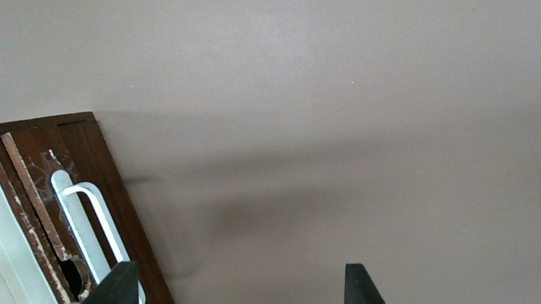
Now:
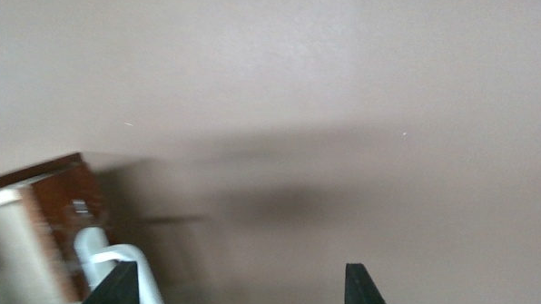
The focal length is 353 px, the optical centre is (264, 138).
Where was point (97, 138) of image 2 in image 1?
[106, 99]
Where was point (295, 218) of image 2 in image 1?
[271, 158]
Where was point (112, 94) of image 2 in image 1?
[117, 62]
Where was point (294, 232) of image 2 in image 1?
[271, 170]
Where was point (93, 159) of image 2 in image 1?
[101, 117]
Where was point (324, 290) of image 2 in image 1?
[298, 218]
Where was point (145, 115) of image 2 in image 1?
[145, 78]
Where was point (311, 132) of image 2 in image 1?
[281, 85]
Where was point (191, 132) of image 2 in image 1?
[183, 90]
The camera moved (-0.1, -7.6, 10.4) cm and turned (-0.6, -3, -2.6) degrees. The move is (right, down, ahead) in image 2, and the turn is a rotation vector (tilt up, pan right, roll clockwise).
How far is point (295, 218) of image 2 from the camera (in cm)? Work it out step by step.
In image 1: (271, 158)
Lens distortion: small
Corrected for the turn = (271, 158) rotated by (0.6, 3, 2.6) degrees = (289, 155)
Parallax in y = 155 - 218 = -63 px
Pixels from centre = 155 - 138 = 17 px
Depth = (focal length * move down - pixels from centre * move ahead) / parallax = (353 * (-7.6) - 17 * 10.4) / (-63) = (-2682.8 - 176.8) / (-63) = -2859.6 / (-63) = 45.4 cm
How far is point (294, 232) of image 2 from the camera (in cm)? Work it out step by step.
In image 1: (271, 170)
Lens distortion: small
Corrected for the turn = (271, 170) rotated by (0.6, 3, 2.6) degrees = (288, 167)
Parallax in y = 167 - 232 = -65 px
Pixels from centre = 167 - 138 = 29 px
Depth = (focal length * move down - pixels from centre * move ahead) / parallax = (353 * (-7.6) - 29 * 10.4) / (-65) = (-2682.8 - 301.6) / (-65) = -2984.4 / (-65) = 45.9 cm
